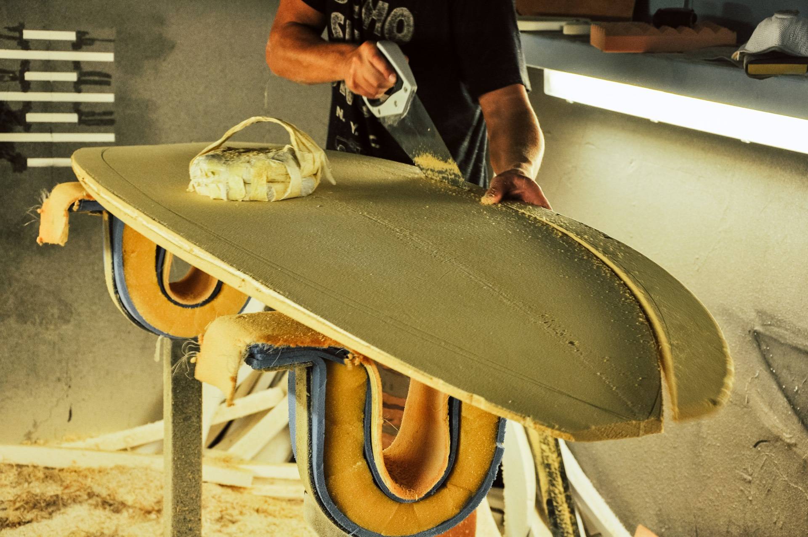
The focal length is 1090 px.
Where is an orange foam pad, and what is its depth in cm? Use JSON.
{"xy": [242, 335], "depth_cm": 181.4}
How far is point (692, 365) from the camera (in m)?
1.725
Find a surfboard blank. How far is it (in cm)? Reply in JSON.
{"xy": [442, 289], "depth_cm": 183.1}
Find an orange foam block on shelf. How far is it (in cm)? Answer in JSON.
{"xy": [657, 37], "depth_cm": 257.4}
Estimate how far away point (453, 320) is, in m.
1.744
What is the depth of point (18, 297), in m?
3.675
